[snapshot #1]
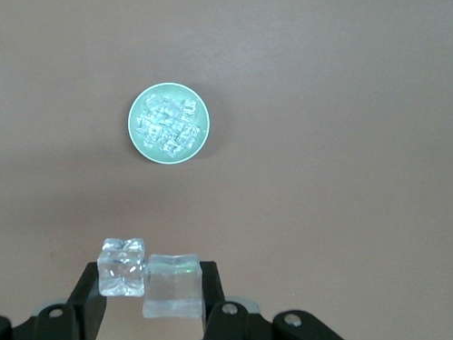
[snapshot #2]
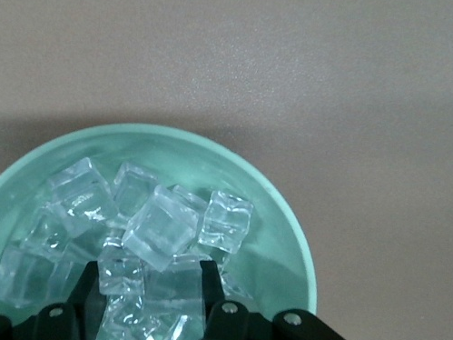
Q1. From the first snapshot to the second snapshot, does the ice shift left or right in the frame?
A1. right

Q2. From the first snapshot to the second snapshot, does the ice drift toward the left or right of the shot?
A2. right

